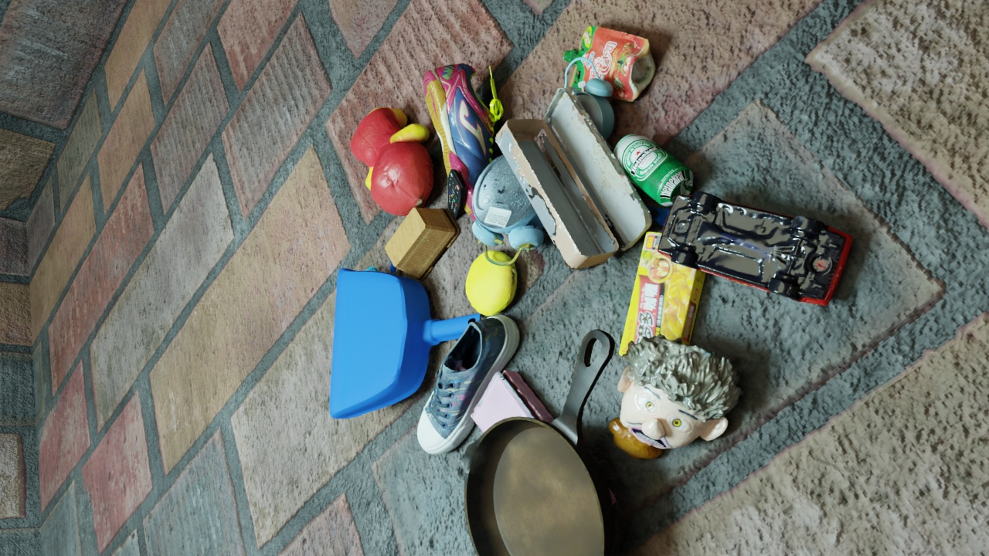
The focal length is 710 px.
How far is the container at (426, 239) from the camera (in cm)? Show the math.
Opposite edges: (445, 209), (397, 270)
Actual size across the line of sight ~ 12.1 cm
Size in the image = sqrt((445 - 397)**2 + (270 - 209)**2) = 78 px
Depth = focal length * actual size / size in the image = 710 * 12.1 / 78 = 110.1 cm
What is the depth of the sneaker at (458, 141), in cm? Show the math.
Opposite edges: (441, 67), (473, 214)
Actual size across the line of sight ~ 22.3 cm
Size in the image = sqrt((473 - 441)**2 + (214 - 67)**2) = 150 px
Depth = focal length * actual size / size in the image = 710 * 22.3 / 150 = 105.6 cm
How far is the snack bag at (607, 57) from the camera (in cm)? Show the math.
Opposite edges: (565, 51), (654, 75)
Actual size across the line of sight ~ 12.2 cm
Size in the image = sqrt((654 - 565)**2 + (75 - 51)**2) = 92 px
Depth = focal length * actual size / size in the image = 710 * 12.2 / 92 = 94.2 cm
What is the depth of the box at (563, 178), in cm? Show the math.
Opposite edges: (512, 118), (601, 263)
Actual size across the line of sight ~ 21.2 cm
Size in the image = sqrt((601 - 512)**2 + (263 - 118)**2) = 170 px
Depth = focal length * actual size / size in the image = 710 * 21.2 / 170 = 88.5 cm
